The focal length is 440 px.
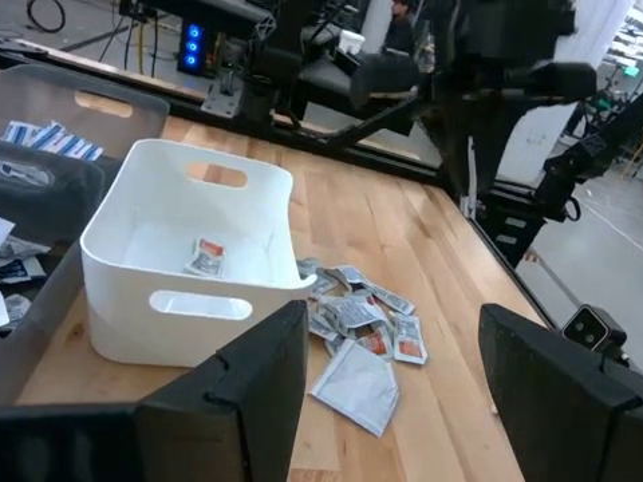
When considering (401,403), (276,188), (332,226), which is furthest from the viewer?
(332,226)

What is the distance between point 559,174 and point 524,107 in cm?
53.4

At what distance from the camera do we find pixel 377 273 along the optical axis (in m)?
0.472

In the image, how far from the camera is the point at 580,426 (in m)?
0.063

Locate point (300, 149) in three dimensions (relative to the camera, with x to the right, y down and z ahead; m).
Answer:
(-0.034, -0.155, 0.742)

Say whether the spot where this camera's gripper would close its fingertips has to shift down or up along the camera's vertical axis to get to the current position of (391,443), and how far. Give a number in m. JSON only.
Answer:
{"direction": "down", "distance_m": 0.121}

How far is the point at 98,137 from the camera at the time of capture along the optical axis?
49.2cm

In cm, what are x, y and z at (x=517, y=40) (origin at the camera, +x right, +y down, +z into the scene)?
(11.8, -12.0, 25.1)

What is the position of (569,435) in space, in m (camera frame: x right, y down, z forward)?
(0.040, 0.031, 0.066)

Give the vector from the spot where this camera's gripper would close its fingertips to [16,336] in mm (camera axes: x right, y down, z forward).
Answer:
(-168, 27, 115)

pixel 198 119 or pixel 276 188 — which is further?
pixel 198 119

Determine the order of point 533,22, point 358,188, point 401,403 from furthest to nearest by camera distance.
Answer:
point 358,188 > point 401,403 > point 533,22

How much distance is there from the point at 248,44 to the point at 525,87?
1.482 ft

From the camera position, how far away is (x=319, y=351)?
345 millimetres

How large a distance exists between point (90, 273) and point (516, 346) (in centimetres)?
22.5

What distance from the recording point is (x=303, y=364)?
0.098 meters

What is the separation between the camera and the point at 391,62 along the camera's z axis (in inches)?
11.34

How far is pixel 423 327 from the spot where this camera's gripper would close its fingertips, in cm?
31.6

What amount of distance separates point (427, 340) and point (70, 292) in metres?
0.285

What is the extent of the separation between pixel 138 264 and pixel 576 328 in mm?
432

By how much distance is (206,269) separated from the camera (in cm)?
38.4

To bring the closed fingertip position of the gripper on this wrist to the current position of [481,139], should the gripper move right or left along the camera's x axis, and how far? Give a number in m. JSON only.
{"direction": "right", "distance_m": 0.100}

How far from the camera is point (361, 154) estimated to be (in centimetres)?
75.9

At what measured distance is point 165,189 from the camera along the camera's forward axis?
408mm

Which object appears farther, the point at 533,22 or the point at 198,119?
the point at 198,119

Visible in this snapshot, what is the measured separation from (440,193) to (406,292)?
1.148 feet

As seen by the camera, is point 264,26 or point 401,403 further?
point 264,26
